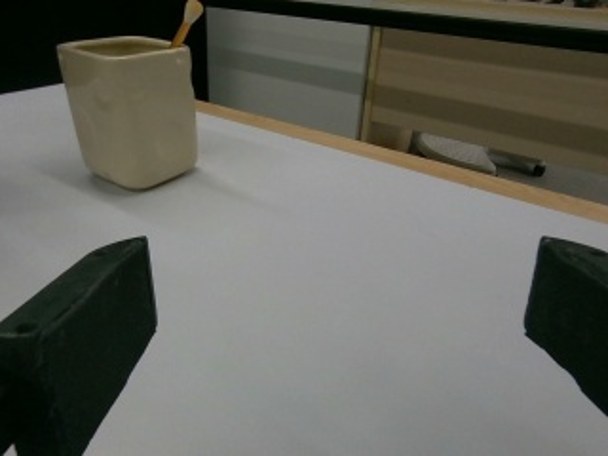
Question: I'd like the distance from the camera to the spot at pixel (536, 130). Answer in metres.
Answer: 1.25 meters.

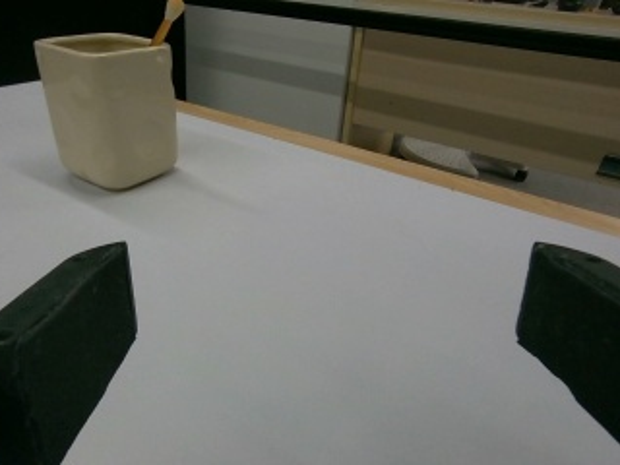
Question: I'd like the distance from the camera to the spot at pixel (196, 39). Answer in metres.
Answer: 1.71 meters.

